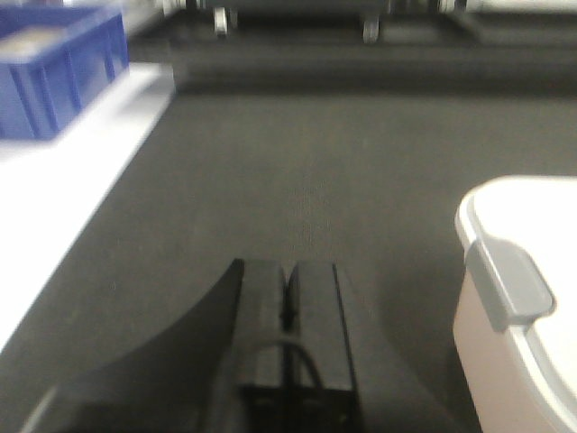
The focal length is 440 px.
Prompt: Let me check the distance from the grey latch at column 506, row 287 to the blue crate at column 55, row 72. Give it in mm.
Response: Roughly 765 millimeters

Prompt: Based on this photo, what's the distance between pixel column 171, row 364 and pixel column 458, row 392? Give it in mm.
Response: Roughly 353 millimeters

Prompt: The grey latch at column 506, row 287 is how far from the camera? Give it in mm.
Response: Roughly 253 millimeters

Prompt: What's the distance to the blue crate at column 55, row 72 from the camera position? Give it in mm.
Response: Roughly 761 millimeters

Prompt: Tell me the distance from the viewpoint to pixel column 497, row 130. Give it in mm.
Response: Roughly 750 millimeters

Prompt: Which one is deeper in the image, pixel column 112, row 198 or pixel column 509, row 189?
Response: Pixel column 112, row 198

